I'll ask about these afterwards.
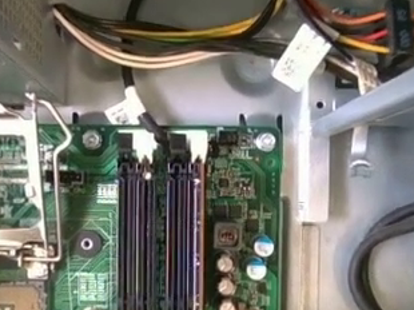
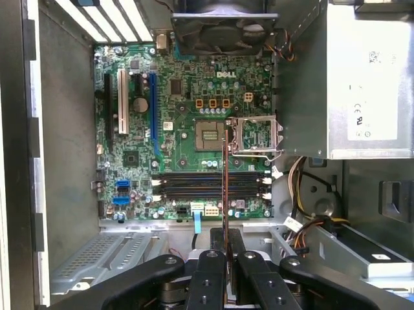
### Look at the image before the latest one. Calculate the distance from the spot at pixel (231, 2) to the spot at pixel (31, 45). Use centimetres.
9.8 cm

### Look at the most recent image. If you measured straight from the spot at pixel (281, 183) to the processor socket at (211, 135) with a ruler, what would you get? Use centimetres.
12.3 cm

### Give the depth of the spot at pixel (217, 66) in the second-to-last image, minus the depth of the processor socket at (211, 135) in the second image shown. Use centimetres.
-11.7 cm

